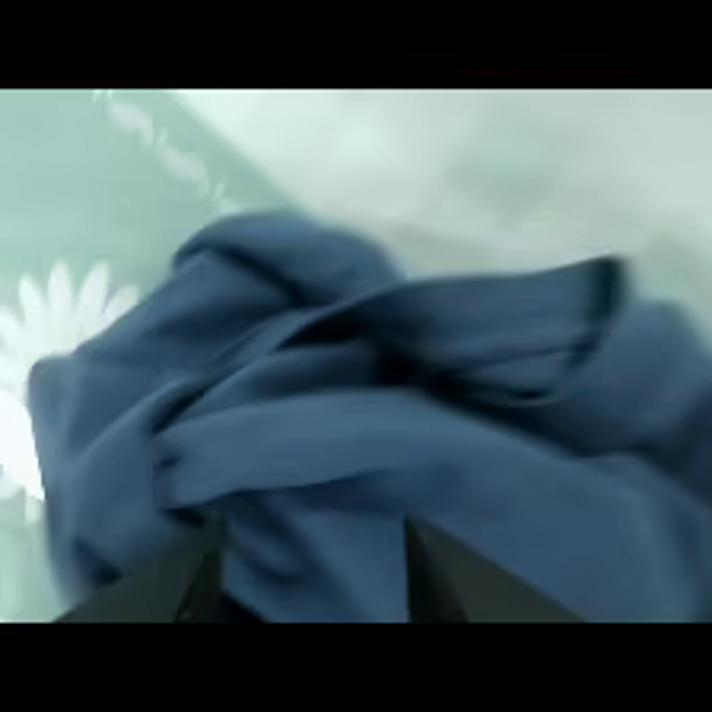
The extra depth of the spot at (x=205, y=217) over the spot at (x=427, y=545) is 0.162 metres.
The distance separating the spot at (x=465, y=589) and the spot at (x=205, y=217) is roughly 0.237 metres.
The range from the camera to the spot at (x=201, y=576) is 0.163 metres.
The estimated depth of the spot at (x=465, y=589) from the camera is 0.149 metres.
